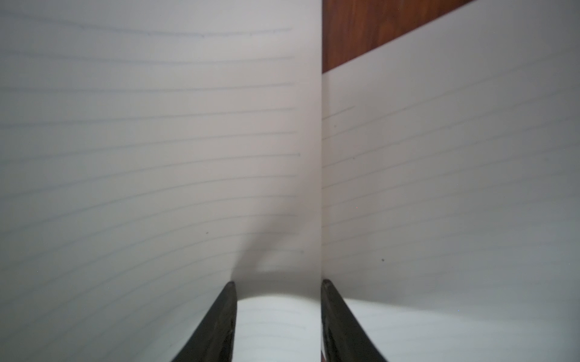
Is it false that the notebook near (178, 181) sits left of the photo's centre? no
Split the photo with one vertical cut so the notebook and the page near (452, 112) land in different parts: is the notebook in the right or left part? left
To tap the page on the edge farthest from the gripper, which edge should the gripper aim for, left or right as seen by the camera? right
If pixels are streamed from the bottom row upward, does the notebook arrive after the page? no
